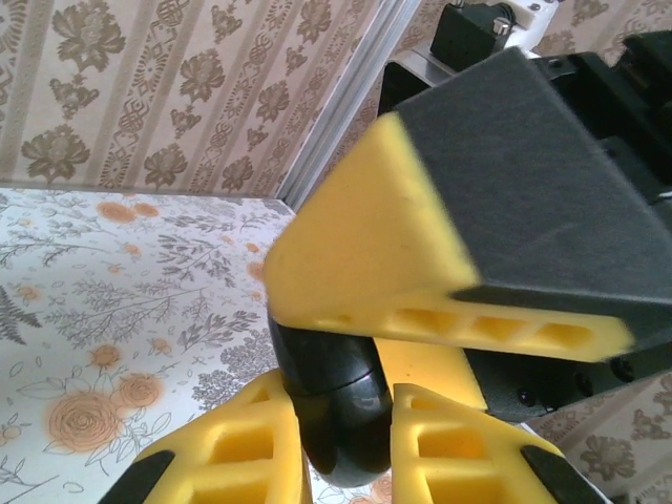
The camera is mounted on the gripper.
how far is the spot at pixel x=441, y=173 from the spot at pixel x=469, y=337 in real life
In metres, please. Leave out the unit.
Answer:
0.029
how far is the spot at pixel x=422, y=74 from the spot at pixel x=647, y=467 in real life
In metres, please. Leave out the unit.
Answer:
0.682
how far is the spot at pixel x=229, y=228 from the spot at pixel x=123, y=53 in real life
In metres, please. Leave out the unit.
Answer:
0.243
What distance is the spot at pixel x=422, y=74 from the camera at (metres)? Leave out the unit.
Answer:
0.139
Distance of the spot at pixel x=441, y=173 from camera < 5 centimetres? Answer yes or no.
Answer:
No
